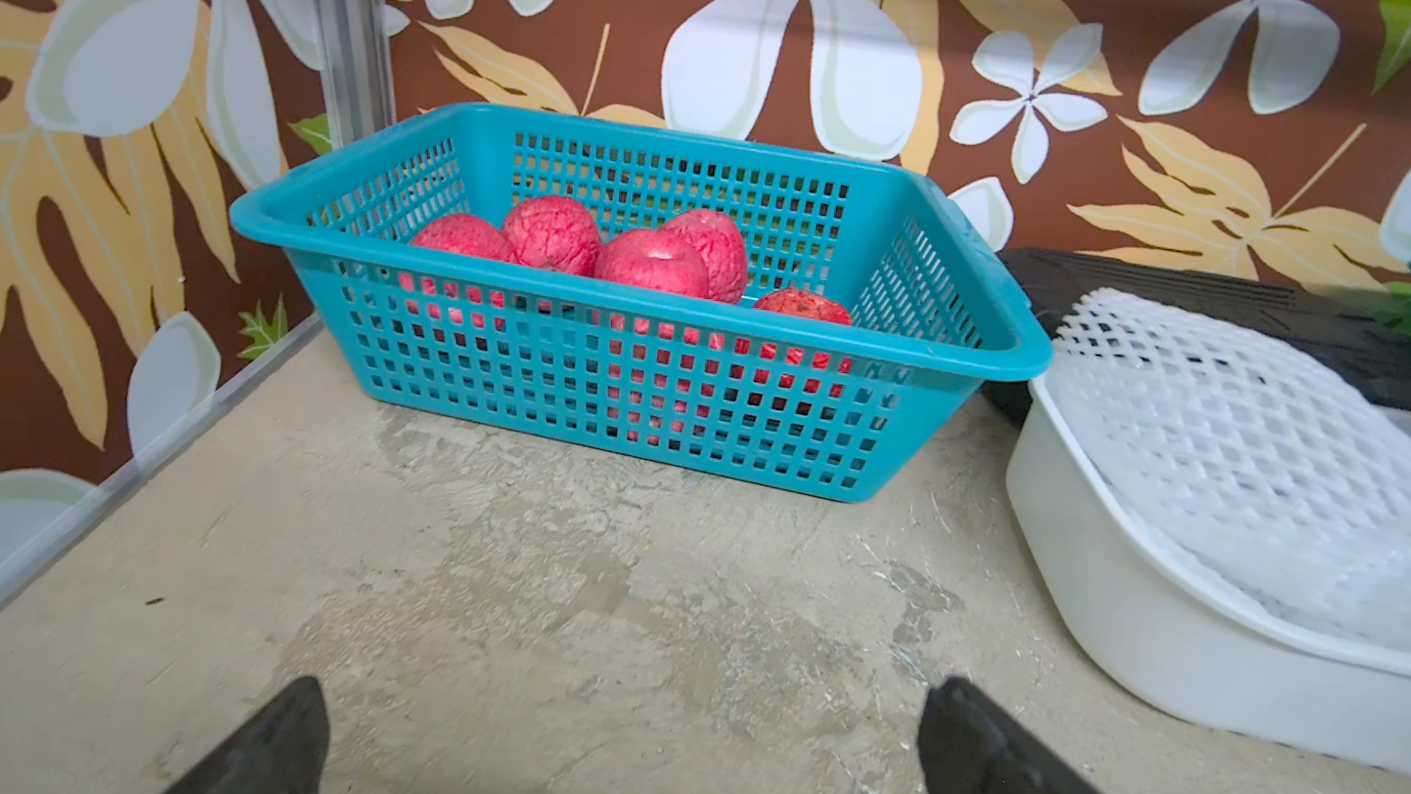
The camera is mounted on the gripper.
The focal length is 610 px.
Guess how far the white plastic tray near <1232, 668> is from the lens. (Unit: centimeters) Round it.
approximately 20 cm
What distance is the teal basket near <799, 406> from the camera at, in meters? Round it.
approximately 0.27 m
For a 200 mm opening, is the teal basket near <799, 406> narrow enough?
no
